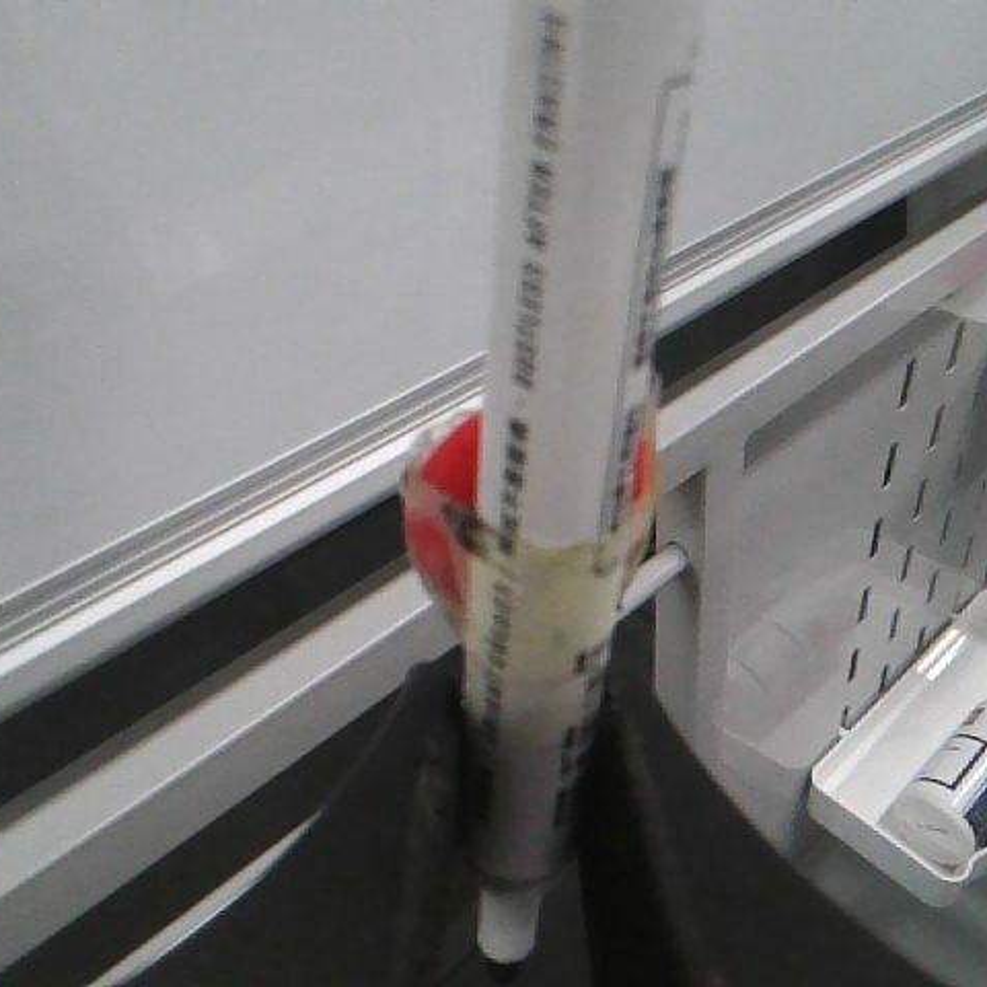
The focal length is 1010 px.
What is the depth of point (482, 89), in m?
0.198
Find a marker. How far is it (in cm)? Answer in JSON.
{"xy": [595, 118], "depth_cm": 7.6}
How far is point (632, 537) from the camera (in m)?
0.103
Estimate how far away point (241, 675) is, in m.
0.220
